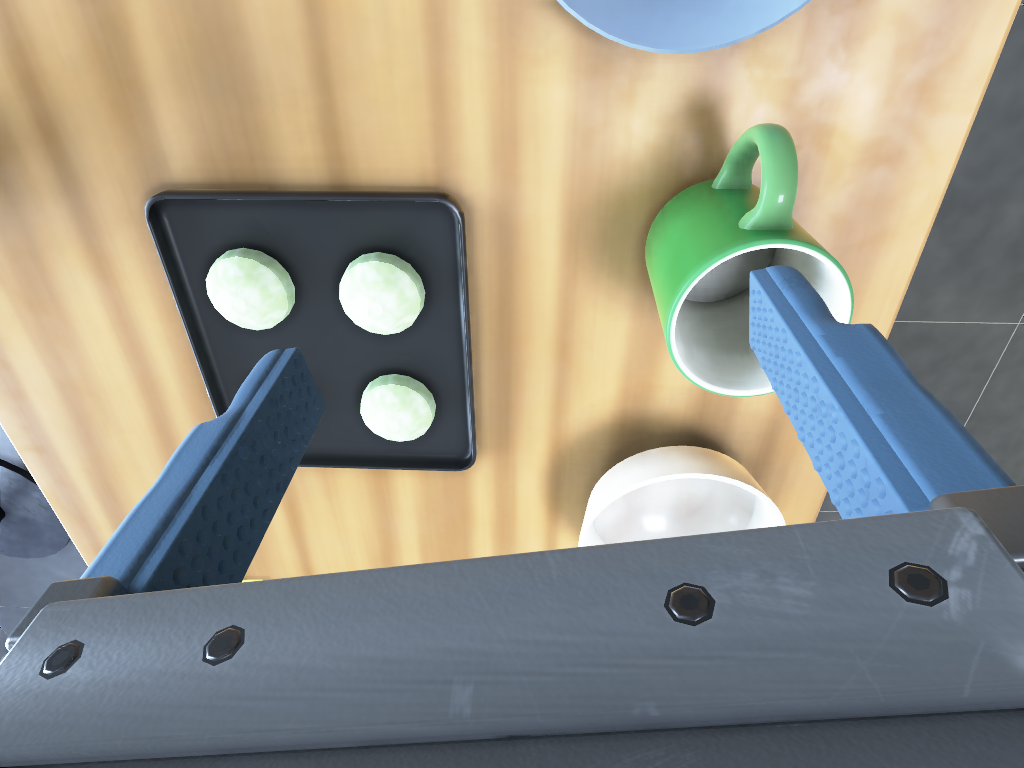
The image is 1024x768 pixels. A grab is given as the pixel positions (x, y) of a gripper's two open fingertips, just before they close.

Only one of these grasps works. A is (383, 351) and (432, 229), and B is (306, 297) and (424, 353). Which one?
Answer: A

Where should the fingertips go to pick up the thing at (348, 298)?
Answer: [[332, 256], [438, 311]]

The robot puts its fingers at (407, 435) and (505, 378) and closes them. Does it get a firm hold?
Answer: No

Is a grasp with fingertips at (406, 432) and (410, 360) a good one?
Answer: Yes

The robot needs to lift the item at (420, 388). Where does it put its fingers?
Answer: [[351, 379], [450, 412]]

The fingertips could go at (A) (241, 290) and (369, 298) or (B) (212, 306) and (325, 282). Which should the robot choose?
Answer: B

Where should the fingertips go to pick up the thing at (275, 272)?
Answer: [[209, 239], [307, 318]]

